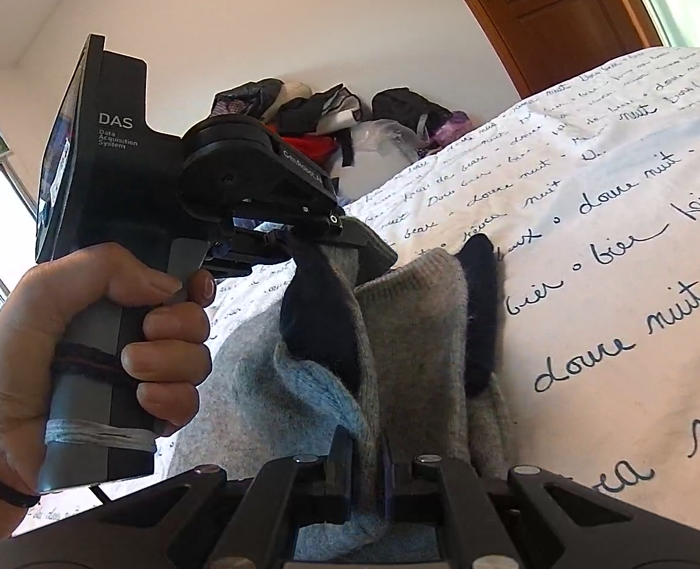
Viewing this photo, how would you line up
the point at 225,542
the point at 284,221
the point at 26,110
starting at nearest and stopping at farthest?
the point at 225,542, the point at 284,221, the point at 26,110

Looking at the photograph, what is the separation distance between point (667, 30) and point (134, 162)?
1506mm

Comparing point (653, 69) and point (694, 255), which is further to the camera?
point (653, 69)

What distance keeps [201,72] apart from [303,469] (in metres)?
2.78

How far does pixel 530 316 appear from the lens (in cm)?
22.8

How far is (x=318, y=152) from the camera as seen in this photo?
199.8 cm

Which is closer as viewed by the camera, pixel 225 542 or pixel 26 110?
pixel 225 542

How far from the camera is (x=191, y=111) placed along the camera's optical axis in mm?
2495

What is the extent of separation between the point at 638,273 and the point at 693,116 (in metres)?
0.22

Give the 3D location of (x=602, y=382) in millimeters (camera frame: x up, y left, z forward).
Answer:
(-38, -105, 162)

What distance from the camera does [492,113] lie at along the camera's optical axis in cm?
226.7

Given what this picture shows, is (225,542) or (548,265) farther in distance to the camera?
(548,265)

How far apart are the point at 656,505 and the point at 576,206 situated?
23.1 cm

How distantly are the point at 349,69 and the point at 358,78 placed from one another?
7.4cm

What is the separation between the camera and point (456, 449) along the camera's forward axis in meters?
0.16

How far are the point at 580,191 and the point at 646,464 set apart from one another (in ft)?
0.75

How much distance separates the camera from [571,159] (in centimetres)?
36.1

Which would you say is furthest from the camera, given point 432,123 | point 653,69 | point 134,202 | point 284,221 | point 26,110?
point 26,110

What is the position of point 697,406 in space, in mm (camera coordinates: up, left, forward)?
(-41, -125, 121)

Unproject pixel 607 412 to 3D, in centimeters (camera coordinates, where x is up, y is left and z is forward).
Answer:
(-4.8, -10.0, 14.8)

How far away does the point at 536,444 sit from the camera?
159mm

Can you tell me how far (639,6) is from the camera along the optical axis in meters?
0.99

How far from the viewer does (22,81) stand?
2.48 meters
